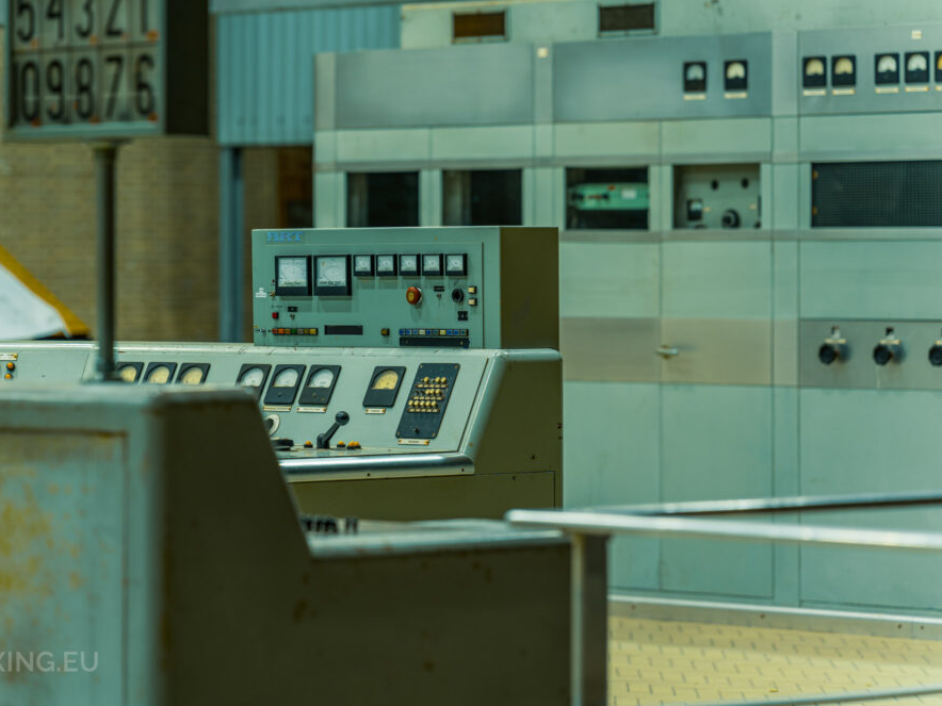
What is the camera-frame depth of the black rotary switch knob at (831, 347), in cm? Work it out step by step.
Edges: (833, 325), (833, 363)
Physical size parallel to the image plane ≈ 19.7 cm
Size in the image = 363 − 325 = 38 px
Focal length ≈ 2860 px
Depth = focal length × physical size / size in the image = 2860 × 19.7 / 38 = 1482.7 cm
